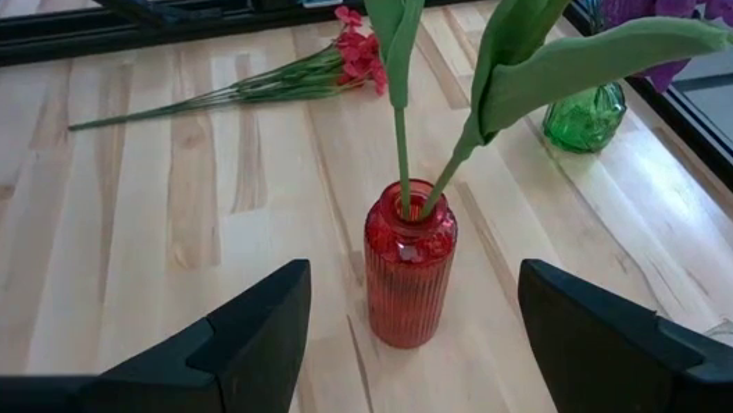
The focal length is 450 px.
The straight-line distance between the surface at (135, 34) and the surface at (246, 11) is thirteen centimetres.
The estimated distance from the surface at (354, 306) to the surface at (224, 150) is twenty-one centimetres.
From the viewpoint of this photo, the surface at (349, 82) is forty-nine centimetres away.
In this image, the depth of the surface at (206, 328) is roughly seven centimetres.
